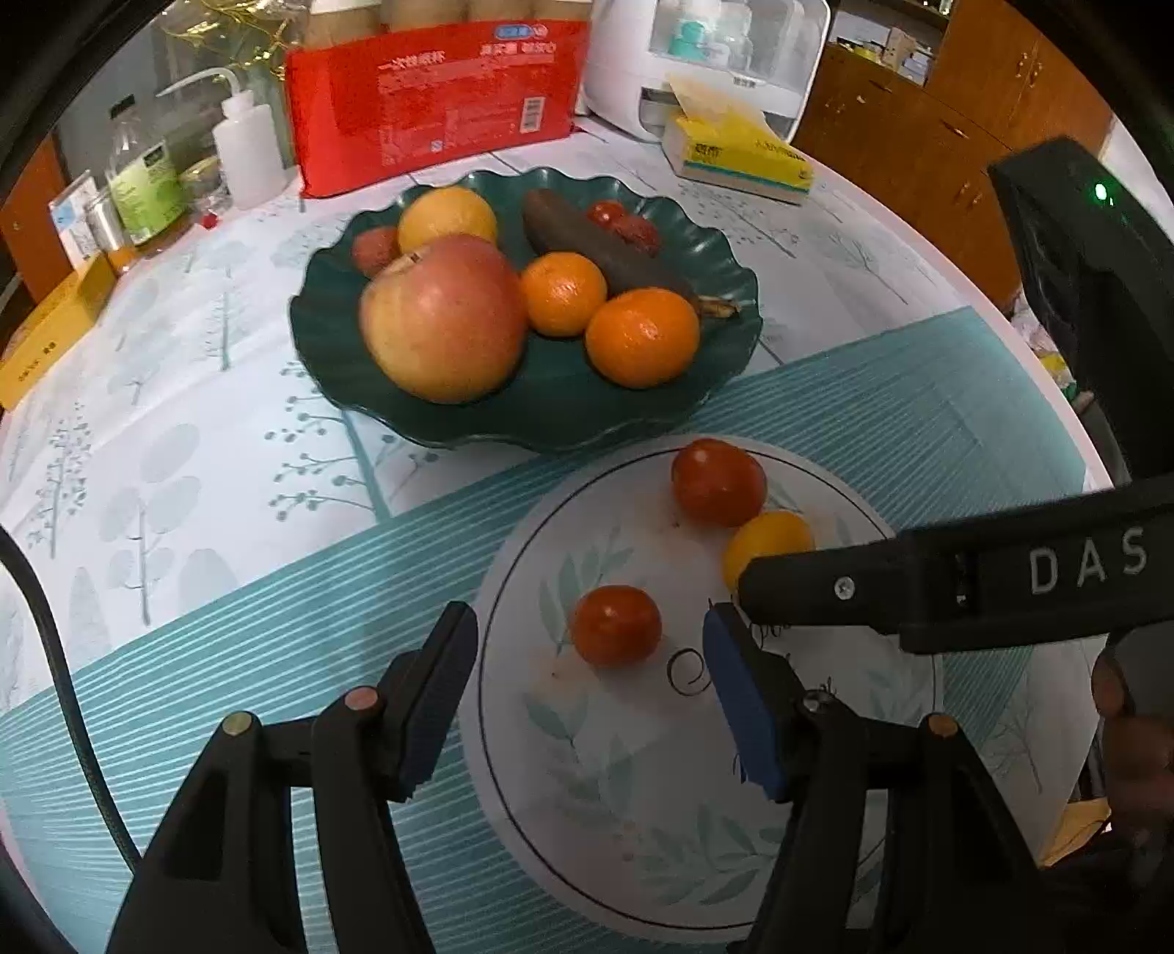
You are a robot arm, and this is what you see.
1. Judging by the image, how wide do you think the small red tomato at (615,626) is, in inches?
Something like 1.1 in.
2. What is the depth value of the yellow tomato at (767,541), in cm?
I'd say 13.9 cm.
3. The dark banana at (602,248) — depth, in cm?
19.0 cm.
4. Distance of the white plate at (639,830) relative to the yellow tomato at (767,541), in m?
Approximately 0.104 m.
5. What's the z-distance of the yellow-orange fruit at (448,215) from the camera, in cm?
The camera is 18.0 cm from the yellow-orange fruit at (448,215).
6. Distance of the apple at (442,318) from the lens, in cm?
About 13.7 cm.
